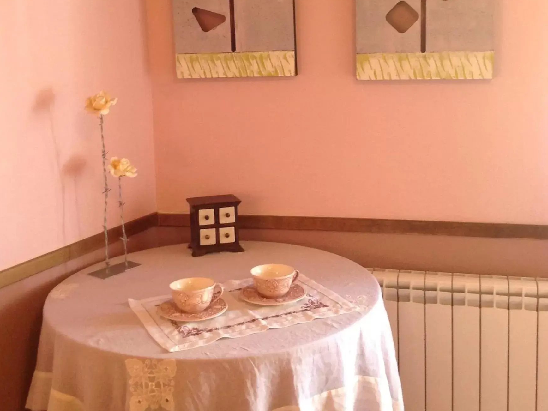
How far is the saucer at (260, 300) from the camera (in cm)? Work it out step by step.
Edge pixels: (239, 295), (306, 293)
Physical size ≈ 17.6 cm
Size in the image = √((306 − 239)² + (295 − 293)²) = 67 px
Focal length ≈ 560 px
Distance = focal length × physical size / size in the image = 560 × 17.6 / 67 = 147.1 cm
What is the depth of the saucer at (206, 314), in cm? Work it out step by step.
Edge pixels: (158, 312), (226, 309)
Physical size ≈ 16.9 cm
Size in the image = √((226 − 158)² + (312 − 309)²) = 68 px
Distance = focal length × physical size / size in the image = 560 × 16.9 / 68 = 139.2 cm
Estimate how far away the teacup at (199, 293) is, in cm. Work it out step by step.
Edge pixels: (171, 293), (221, 293)
Physical size ≈ 12.4 cm
Size in the image = 221 − 171 = 50 px
Distance = focal length × physical size / size in the image = 560 × 12.4 / 50 = 138.9 cm
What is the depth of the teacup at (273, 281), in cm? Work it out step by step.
Edge pixels: (250, 273), (296, 273)
Physical size ≈ 11.9 cm
Size in the image = 296 − 250 = 46 px
Distance = focal length × physical size / size in the image = 560 × 11.9 / 46 = 144.9 cm
